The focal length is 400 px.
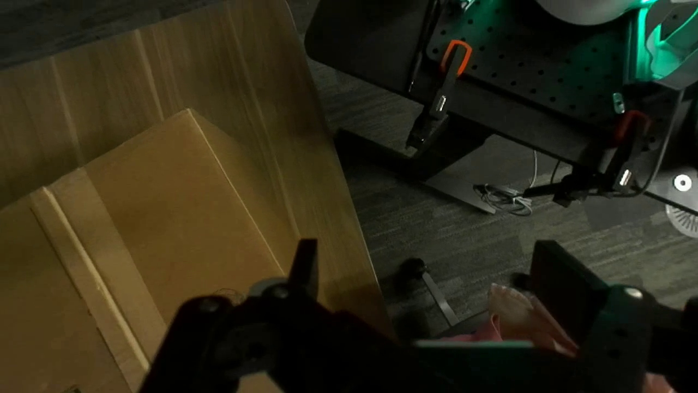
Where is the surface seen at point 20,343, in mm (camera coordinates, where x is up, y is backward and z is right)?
(-162, -447, -368)

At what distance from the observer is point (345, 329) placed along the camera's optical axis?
92 millimetres

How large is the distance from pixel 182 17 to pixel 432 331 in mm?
1274

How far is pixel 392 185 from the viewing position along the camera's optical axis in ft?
4.991

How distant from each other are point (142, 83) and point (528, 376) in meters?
0.817

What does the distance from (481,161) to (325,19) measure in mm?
1133

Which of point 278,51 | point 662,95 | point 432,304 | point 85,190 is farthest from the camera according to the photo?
point 432,304

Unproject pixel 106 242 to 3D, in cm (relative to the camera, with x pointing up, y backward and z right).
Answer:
(-4.9, -45.4, -27.7)

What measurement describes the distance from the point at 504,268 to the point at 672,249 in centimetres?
65.2

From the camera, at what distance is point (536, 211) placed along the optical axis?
1522mm

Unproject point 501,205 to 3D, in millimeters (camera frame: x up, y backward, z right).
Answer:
(-18, -1016, 384)

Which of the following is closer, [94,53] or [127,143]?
[127,143]

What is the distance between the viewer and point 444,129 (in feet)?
2.799

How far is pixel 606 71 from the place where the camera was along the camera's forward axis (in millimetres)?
495

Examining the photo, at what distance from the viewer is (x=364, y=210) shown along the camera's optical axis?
1.519 meters

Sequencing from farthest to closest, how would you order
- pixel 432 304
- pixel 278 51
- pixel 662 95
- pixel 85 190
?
pixel 432 304
pixel 278 51
pixel 662 95
pixel 85 190

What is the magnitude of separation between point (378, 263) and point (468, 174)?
477 millimetres

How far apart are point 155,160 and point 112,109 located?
14.55 inches

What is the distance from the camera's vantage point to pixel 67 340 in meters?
0.447

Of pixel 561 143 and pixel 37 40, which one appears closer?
pixel 561 143

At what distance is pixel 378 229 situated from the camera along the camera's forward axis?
1516mm

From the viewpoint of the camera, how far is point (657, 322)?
0.352 ft
